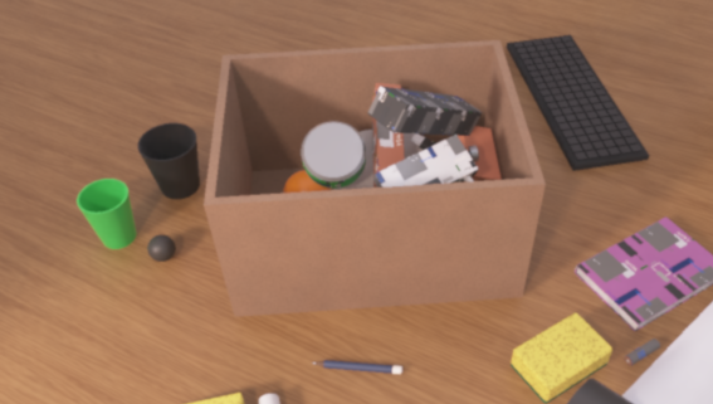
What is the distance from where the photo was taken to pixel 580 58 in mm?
1387

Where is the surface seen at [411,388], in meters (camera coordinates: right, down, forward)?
(0.070, 0.236, 0.931)

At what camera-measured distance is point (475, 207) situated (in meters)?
0.889

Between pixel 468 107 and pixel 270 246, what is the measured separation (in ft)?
1.095

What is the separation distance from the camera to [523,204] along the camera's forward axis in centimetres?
89.0

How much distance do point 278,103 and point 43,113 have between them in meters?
0.498

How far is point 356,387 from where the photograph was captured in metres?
0.936

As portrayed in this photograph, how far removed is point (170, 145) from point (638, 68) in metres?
0.861

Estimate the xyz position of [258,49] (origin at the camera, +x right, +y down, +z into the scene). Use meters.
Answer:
(-0.192, -0.297, 1.472)

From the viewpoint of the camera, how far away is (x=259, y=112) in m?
1.137

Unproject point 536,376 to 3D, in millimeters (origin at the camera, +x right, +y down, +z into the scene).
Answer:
(221, 215, 897)

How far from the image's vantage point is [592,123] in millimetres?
1251

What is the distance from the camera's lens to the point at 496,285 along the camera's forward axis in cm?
100.1

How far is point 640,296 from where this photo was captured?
99.6 cm

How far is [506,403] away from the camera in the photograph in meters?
0.910
